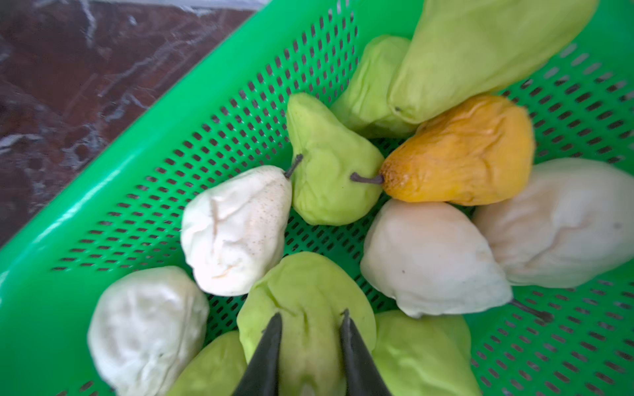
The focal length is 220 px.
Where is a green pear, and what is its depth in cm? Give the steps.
Location: (331, 201)
Opposite edges: (333, 115), (341, 225)
Size in pixels = √((341 − 333)² + (225 − 115)²) = 110 px
Physical size ≈ 7.0 cm
Depth = focal length × physical size / size in pixels = 220 × 7.0 / 110 = 14.0 cm
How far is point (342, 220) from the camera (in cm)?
14.6
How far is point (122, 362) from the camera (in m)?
0.13
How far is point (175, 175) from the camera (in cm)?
14.3
